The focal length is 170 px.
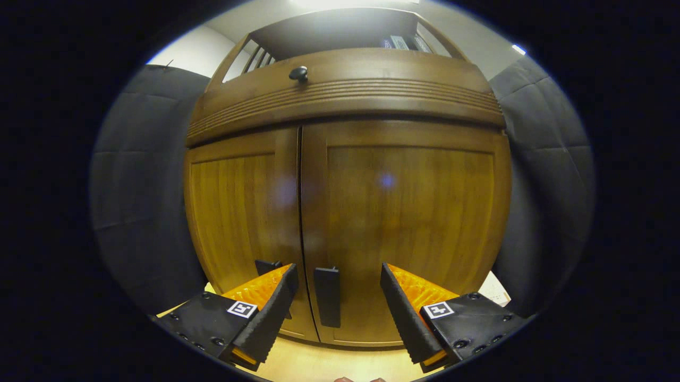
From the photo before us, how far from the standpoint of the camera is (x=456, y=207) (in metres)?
0.16

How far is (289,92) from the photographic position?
0.18 metres

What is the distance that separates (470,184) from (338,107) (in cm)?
17.8

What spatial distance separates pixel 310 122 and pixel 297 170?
2.62 inches

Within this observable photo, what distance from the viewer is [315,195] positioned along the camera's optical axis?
0.19 metres

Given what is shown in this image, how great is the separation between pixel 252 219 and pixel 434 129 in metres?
0.26

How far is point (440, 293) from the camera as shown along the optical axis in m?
0.08

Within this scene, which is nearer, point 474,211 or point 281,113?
point 474,211

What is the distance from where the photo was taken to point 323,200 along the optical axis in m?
0.19

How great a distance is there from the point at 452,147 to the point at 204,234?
16.68 inches

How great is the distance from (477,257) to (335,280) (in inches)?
7.32

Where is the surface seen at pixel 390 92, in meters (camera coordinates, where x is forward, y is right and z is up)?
(0.155, 0.056, 0.132)

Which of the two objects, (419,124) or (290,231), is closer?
(419,124)

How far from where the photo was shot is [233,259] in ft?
0.76

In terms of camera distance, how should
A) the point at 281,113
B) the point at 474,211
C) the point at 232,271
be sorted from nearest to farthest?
the point at 474,211 → the point at 281,113 → the point at 232,271

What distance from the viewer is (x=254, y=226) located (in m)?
0.21

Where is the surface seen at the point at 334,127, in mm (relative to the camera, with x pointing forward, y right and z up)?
(174, -7, 85)

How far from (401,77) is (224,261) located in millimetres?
430

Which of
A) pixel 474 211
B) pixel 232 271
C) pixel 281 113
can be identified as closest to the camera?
pixel 474 211

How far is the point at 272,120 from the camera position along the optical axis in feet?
0.61

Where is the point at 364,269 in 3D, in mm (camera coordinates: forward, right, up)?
(188, 28, -102)

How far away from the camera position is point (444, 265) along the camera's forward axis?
0.17m
